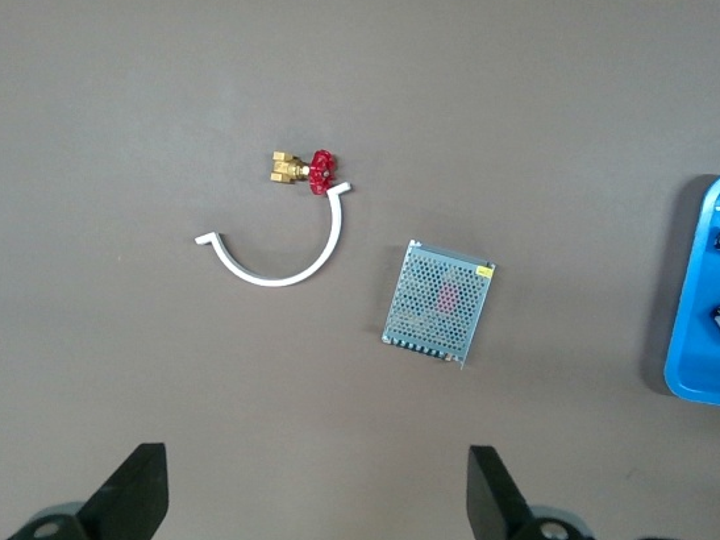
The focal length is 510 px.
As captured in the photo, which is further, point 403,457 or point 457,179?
point 403,457

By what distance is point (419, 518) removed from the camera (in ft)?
2.174

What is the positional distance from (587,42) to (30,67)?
67.0cm

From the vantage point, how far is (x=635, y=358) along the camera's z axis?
621 millimetres

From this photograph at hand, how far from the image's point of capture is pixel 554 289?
0.618 meters

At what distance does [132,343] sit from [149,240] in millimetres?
139

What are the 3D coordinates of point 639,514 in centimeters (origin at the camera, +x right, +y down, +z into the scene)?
(35.4, 31.0, 64.3)

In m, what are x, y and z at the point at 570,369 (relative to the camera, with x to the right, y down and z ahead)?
(0.259, 0.122, 0.628)

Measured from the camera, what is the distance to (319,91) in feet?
2.001

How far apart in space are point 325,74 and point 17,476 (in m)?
0.688

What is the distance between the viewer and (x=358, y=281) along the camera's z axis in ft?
2.077

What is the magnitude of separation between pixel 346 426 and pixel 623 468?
35.1 centimetres

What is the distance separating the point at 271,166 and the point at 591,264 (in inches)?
15.83

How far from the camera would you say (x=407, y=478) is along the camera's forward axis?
0.658 m

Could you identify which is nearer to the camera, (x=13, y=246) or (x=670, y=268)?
(x=670, y=268)

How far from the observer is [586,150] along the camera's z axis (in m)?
0.598

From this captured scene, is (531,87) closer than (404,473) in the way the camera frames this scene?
Yes

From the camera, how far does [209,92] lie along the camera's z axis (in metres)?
0.618

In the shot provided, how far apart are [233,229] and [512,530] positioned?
56.9cm

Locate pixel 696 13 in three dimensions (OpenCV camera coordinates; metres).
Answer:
(0.372, -0.283, 0.574)

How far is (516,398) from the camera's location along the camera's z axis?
636 mm
